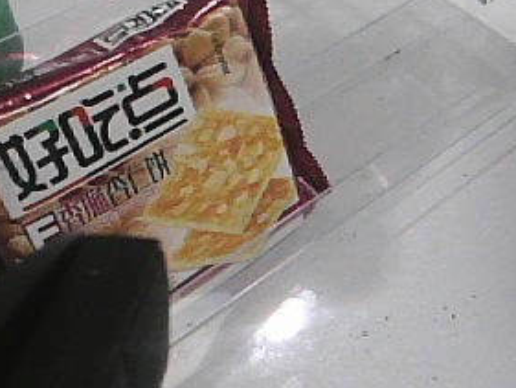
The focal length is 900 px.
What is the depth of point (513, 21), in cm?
54.8
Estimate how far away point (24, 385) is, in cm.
8.4
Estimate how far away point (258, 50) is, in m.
0.38
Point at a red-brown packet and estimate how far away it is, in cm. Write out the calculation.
Location: (158, 131)
Opposite edges: (75, 46), (191, 278)
Size in pixels = sqrt((191 - 75)**2 + (278 - 46)**2) = 259 px
True size ~ 11.2 cm
Depth = focal length * true size / size in pixels = 900 * 11.2 / 259 = 38.9 cm
